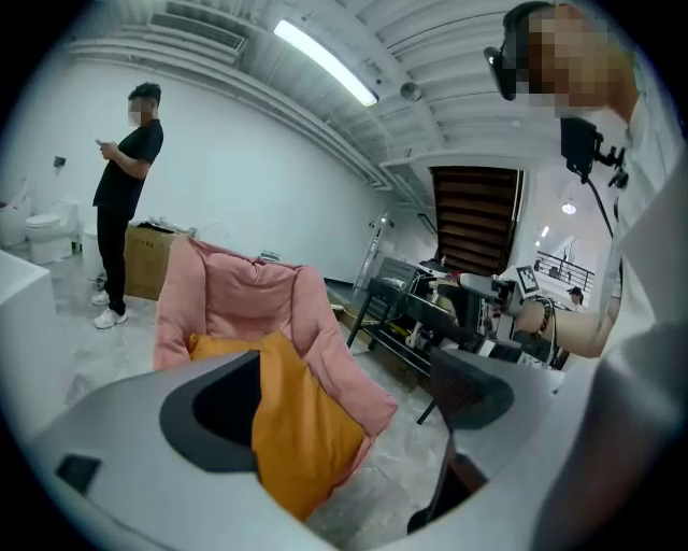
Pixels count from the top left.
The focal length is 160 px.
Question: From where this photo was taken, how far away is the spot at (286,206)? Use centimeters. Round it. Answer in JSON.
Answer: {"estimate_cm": 233}

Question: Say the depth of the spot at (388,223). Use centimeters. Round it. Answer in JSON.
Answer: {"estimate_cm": 398}

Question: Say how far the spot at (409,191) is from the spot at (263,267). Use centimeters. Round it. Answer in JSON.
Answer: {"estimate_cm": 329}

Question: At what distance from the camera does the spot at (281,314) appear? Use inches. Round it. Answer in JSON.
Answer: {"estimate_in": 26}

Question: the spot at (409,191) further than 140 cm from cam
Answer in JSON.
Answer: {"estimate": true}

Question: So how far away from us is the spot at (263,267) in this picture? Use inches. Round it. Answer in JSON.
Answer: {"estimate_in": 24}

